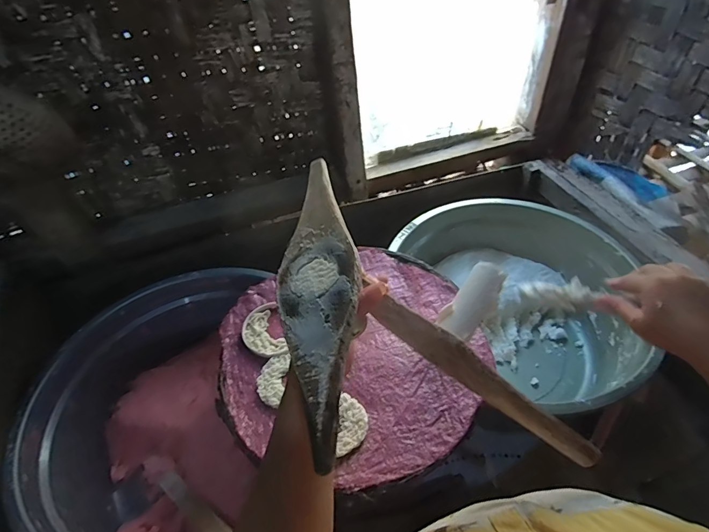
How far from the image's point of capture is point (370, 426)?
47.2 centimetres

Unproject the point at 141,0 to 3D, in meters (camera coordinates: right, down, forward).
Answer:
(-0.318, -0.397, 0.629)

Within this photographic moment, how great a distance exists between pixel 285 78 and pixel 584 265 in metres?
0.644

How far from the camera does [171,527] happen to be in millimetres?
541

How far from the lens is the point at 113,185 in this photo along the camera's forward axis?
2.630ft

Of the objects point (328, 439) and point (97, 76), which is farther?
point (97, 76)

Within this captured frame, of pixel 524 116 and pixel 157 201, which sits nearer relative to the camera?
pixel 157 201

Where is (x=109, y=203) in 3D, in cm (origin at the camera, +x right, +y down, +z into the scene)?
(-48.1, -12.2, 82.0)

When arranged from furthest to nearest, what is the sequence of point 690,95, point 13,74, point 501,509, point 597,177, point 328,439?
1. point 597,177
2. point 690,95
3. point 13,74
4. point 501,509
5. point 328,439

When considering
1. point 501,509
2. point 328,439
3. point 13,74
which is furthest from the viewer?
point 13,74

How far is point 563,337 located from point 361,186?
1.593ft

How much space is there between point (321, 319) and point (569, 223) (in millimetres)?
601

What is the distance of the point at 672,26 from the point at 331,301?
0.805 m

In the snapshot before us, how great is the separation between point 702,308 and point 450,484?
0.410 metres

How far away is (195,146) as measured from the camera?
31.66 inches

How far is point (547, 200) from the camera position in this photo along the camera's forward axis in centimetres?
82.6

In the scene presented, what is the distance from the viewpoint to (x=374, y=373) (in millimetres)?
522

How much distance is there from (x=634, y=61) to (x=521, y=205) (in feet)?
1.170

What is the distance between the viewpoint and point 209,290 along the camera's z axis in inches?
25.80

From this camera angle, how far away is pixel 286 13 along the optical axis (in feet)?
2.258

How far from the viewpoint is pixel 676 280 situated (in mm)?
385

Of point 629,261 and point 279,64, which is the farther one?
point 279,64

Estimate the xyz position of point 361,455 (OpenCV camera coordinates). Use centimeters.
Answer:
(0.8, 21.1, 44.8)
